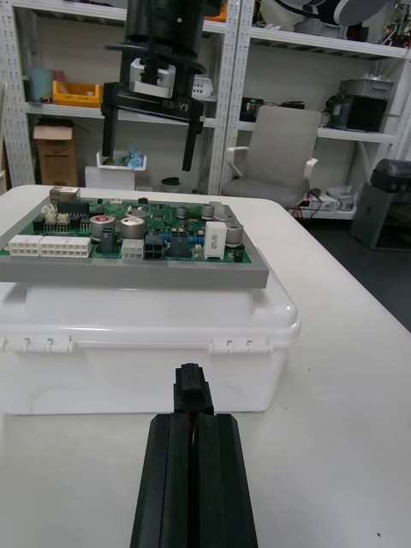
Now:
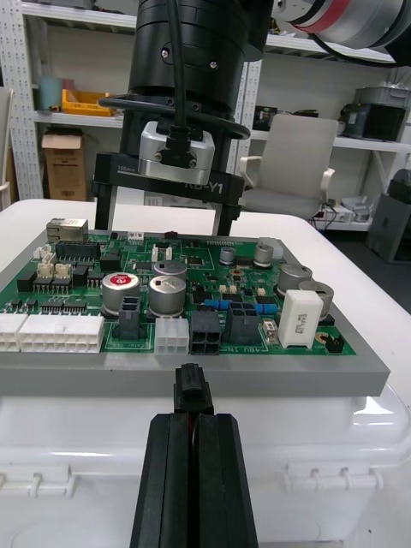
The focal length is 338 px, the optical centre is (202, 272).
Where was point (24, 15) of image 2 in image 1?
[13, 7]
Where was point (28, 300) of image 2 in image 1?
[41, 233]
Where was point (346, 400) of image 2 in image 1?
[246, 294]
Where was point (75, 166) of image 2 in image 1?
[67, 157]
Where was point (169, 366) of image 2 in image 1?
[131, 264]
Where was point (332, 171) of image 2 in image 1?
[315, 161]
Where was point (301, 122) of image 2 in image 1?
[286, 113]
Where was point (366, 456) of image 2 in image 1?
[263, 334]
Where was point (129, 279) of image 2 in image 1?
[107, 218]
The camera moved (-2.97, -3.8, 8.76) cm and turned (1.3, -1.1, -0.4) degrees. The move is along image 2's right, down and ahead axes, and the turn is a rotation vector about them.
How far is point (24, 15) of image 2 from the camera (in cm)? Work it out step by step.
Match in image 1: (13, 7)
Lens distortion: too large to triangulate
Depth by eye ≈ 195.9 cm
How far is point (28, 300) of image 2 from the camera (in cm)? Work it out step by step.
Match in image 1: (41, 233)
Lens distortion: small
Corrected for the turn = (41, 233) rotated by (-1.3, 1.1, 0.4) degrees = (50, 240)
Shift in y = 240 - 300 = -60 px
Pixels from centre = 240 - 272 = -32 px
Depth = (focal length * move down - pixels from centre * move ahead) / shift = (338 * (-3.8) - (-32) * 8.76) / (-60) = (-1284.4 - (-280.32)) / (-60) = -1004.08 / (-60) = 16.7 cm
